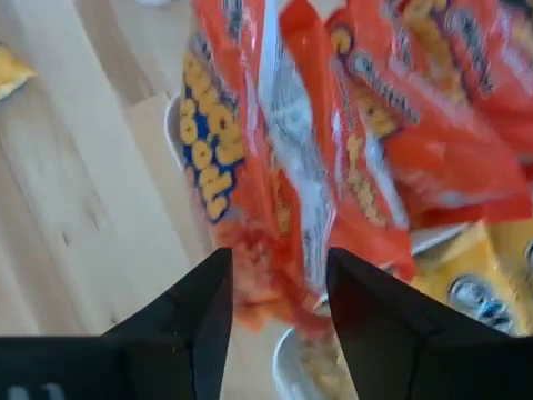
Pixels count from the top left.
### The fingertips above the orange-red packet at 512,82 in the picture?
No.

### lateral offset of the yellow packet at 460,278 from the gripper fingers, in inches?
About 4.0 in right.

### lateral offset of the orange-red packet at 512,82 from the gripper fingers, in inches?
About 4.8 in right.

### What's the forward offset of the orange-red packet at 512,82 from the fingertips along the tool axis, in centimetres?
About 9.2 cm along the axis.

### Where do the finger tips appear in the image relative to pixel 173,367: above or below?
In the image, the finger tips are above pixel 173,367.

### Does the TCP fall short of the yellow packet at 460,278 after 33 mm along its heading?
yes

